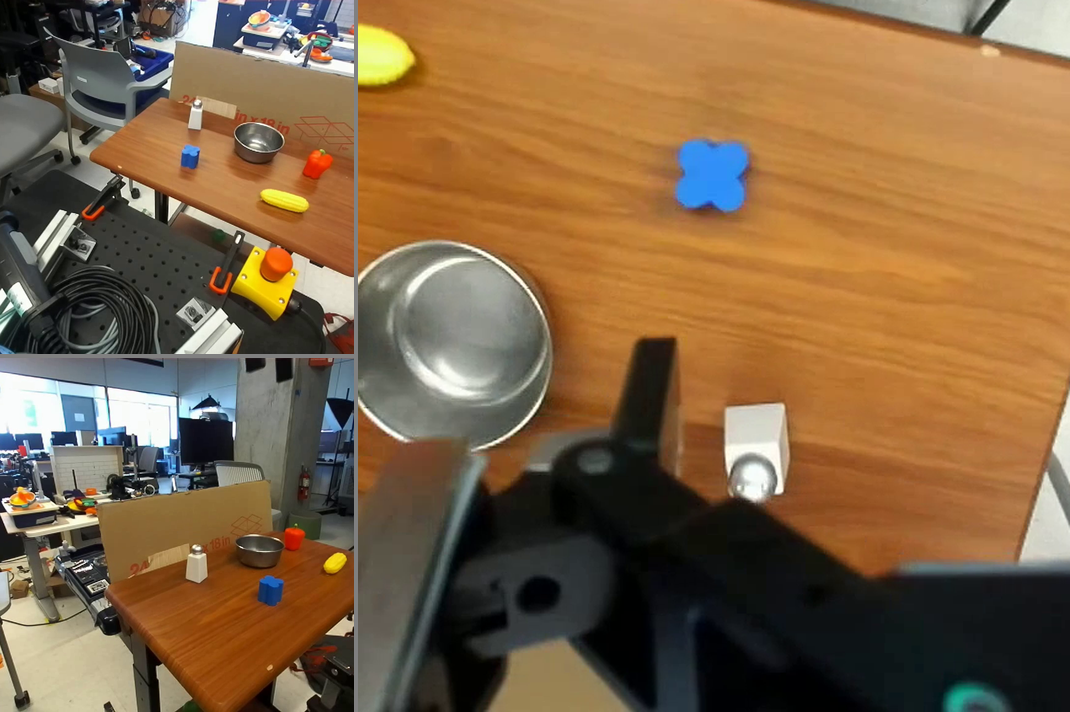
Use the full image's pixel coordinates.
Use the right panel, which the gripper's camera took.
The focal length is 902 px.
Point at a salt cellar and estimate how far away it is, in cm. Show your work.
Pixel: (756, 432)
Edges: (723, 452), (790, 452)
Span in pixels = 790 − 723 = 67 px
Actual span ≈ 3.6 cm
Depth = focal length × actual span / span in pixels = 902 × 3.6 / 67 = 48.5 cm
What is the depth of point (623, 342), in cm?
53.2
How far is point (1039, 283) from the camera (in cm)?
51.4
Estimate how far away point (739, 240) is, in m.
0.517
